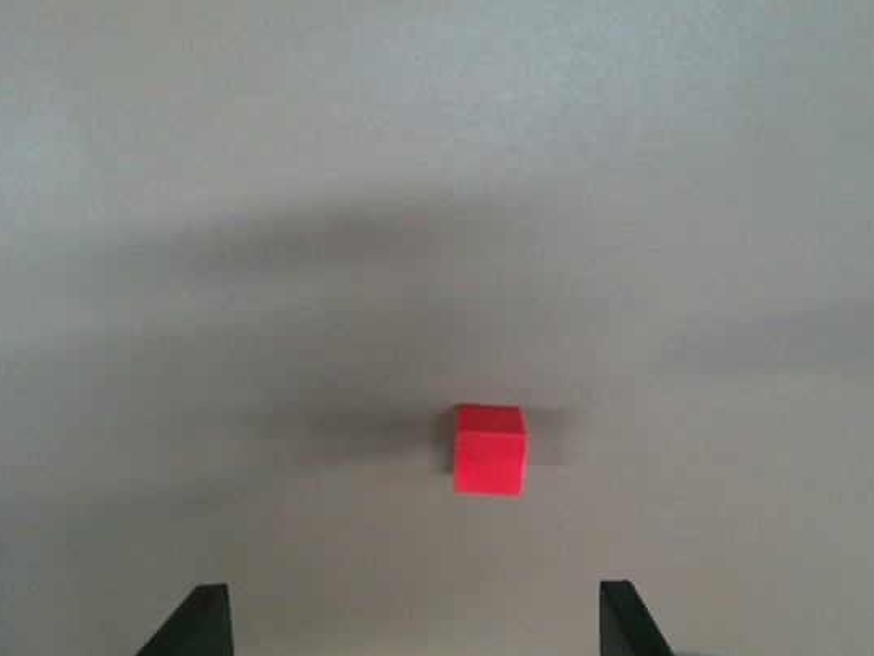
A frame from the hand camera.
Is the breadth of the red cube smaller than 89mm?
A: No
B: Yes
B
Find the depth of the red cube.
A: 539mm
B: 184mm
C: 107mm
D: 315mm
D
